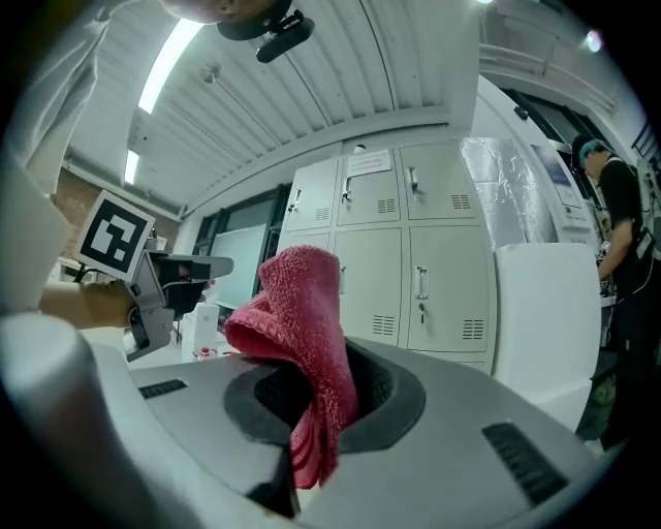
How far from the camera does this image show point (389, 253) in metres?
0.515

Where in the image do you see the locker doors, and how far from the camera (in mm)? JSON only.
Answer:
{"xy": [398, 270], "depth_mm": 489}

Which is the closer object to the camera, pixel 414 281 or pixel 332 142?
pixel 414 281

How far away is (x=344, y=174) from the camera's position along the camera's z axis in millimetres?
703

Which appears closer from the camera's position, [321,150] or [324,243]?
[324,243]

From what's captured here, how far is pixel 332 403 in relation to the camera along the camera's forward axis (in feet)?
0.169

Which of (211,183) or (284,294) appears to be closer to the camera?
(284,294)

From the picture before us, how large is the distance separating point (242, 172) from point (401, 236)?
2.605 m

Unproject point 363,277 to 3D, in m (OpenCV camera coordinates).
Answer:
(0.111, 0.059, 0.533)

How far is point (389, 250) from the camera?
51.8cm

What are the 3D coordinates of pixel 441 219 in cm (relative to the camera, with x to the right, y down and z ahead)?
(38.2, -14.2, 46.7)

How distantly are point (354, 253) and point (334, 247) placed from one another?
0.297ft

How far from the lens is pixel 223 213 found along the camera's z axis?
9.321 feet

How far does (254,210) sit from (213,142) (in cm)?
122.7

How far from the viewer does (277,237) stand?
189.6cm

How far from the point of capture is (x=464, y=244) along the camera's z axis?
41.6 centimetres

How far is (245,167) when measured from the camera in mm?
2053

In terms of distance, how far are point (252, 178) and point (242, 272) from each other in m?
1.384

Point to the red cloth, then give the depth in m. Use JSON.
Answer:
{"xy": [300, 311], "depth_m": 0.061}
